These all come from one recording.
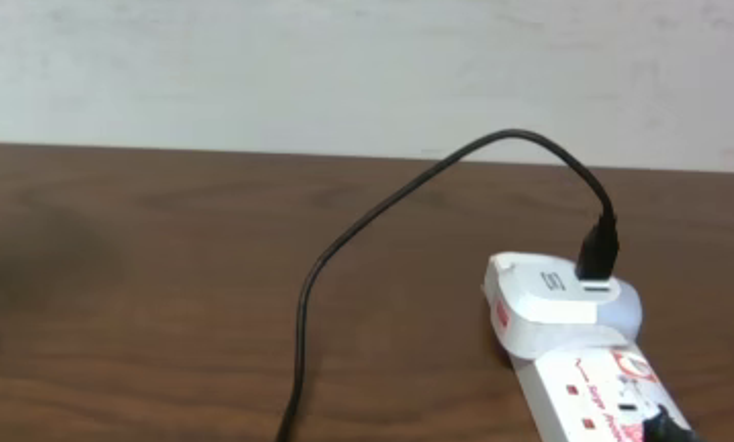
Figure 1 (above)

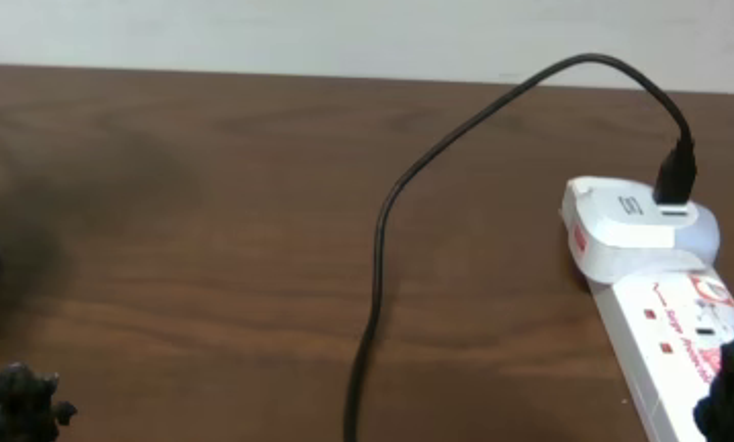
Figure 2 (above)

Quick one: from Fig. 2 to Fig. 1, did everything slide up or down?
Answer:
down
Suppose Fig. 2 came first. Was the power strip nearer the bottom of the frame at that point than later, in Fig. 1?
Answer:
no
